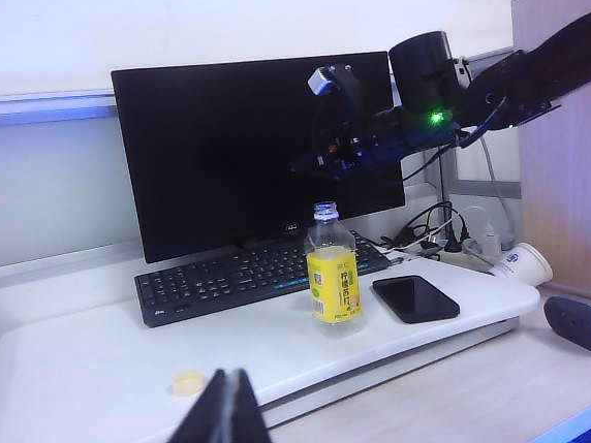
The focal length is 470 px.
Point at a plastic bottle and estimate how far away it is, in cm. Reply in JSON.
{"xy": [329, 242], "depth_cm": 60.6}
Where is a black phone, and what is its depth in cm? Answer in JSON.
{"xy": [413, 298], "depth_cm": 69.0}
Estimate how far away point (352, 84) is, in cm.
55.3
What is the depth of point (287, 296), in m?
0.792
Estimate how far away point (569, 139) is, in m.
0.785
